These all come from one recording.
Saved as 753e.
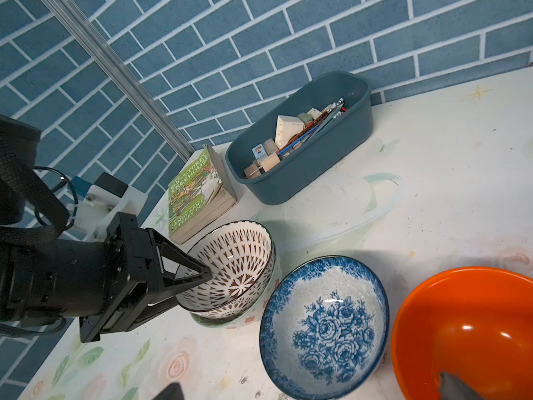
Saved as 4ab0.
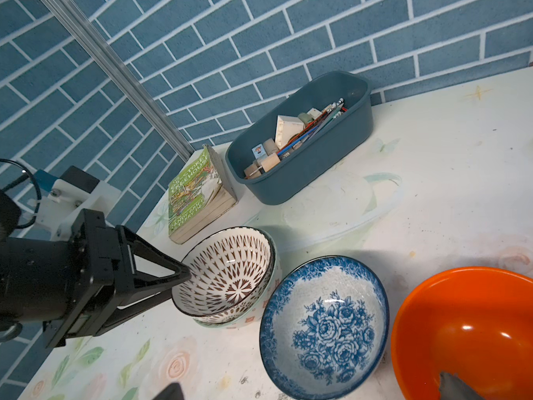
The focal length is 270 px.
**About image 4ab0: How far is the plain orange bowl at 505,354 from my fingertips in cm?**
17.6

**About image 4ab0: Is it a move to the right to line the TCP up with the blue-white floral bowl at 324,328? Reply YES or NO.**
YES

